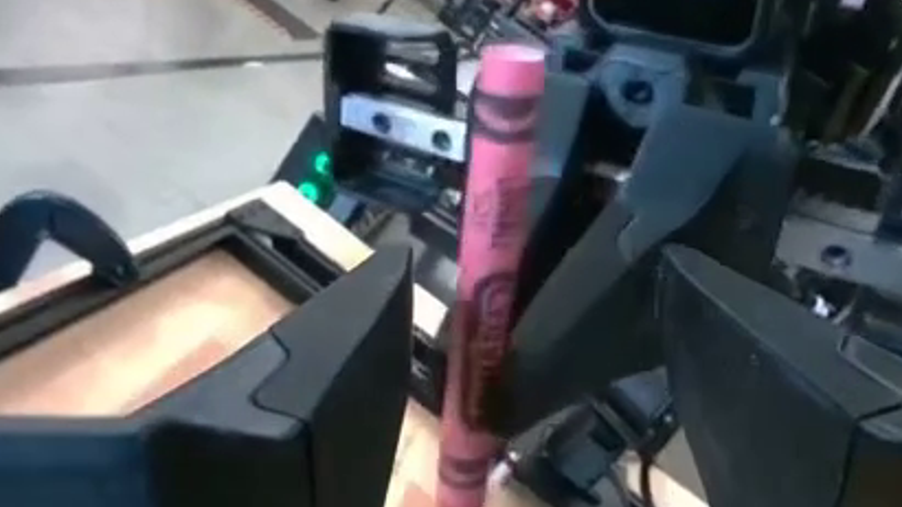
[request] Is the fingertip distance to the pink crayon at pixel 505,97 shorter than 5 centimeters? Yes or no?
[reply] yes
